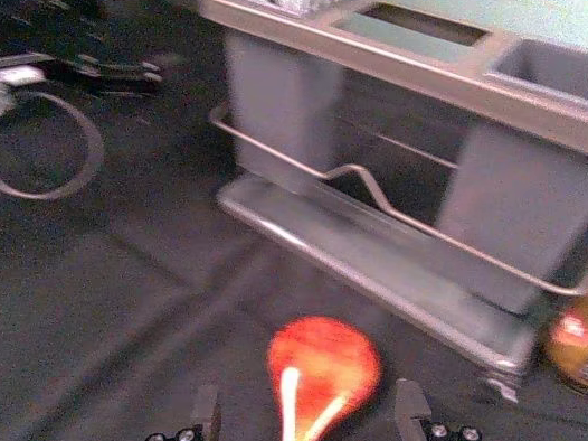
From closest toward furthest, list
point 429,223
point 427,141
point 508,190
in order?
1. point 508,190
2. point 429,223
3. point 427,141

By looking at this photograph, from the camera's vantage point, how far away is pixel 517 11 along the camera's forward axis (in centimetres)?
66.2

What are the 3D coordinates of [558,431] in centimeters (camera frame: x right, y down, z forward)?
(14.9, 11.9, 24.7)

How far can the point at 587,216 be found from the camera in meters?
0.19

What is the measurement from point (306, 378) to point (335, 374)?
16 millimetres

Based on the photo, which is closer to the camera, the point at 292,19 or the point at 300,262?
the point at 292,19

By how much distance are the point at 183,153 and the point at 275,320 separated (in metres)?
0.19

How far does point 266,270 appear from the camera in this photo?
0.32 metres

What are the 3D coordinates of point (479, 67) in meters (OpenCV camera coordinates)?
(0.076, -0.063, 0.185)

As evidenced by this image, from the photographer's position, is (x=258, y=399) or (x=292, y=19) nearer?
(x=292, y=19)

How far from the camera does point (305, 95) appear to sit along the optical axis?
0.837 feet

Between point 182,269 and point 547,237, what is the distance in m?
0.23

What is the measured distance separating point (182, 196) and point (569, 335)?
284 millimetres

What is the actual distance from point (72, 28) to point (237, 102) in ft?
0.47

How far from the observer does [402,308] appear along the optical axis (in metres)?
0.28

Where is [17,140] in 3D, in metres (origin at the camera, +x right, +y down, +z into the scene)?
(-0.259, -0.075, 0.403)

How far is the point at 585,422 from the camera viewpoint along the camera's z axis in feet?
0.82

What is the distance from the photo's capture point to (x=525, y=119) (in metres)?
0.17

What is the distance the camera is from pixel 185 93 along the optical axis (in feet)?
1.55

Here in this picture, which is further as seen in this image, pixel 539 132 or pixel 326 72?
pixel 326 72

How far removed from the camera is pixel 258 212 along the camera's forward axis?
338 millimetres

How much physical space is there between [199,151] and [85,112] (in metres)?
0.14

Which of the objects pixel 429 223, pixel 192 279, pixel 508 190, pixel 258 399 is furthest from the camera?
pixel 429 223
